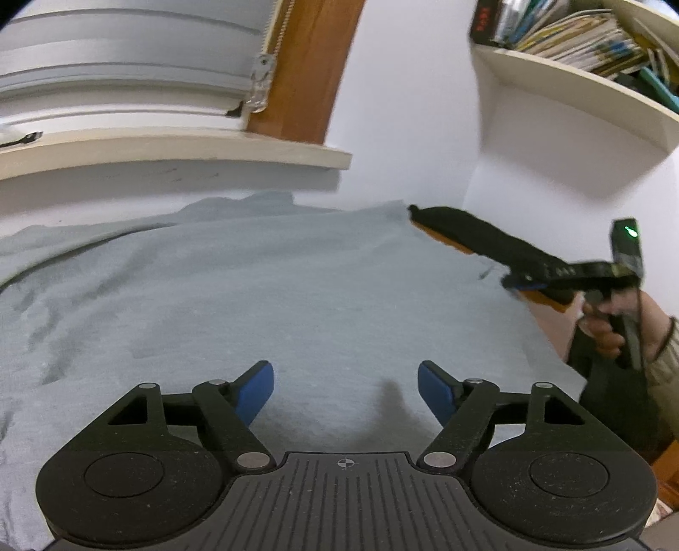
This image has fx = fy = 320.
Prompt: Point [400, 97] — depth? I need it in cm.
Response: 50.2 centimetres

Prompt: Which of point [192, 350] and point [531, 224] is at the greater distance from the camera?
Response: point [531, 224]

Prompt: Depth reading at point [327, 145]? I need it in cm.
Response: 45.8 centimetres

